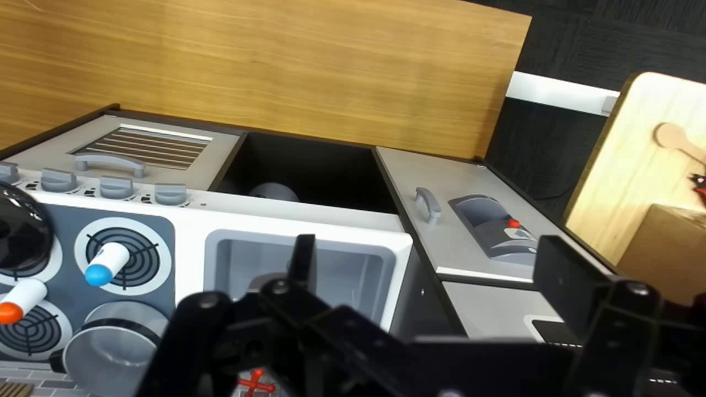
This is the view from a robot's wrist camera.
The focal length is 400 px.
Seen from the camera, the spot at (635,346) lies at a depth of 86 mm.
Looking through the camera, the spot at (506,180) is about 912 mm away.
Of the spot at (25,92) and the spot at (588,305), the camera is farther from the spot at (25,92).
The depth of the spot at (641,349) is 85 mm.
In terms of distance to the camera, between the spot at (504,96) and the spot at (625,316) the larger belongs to the spot at (504,96).
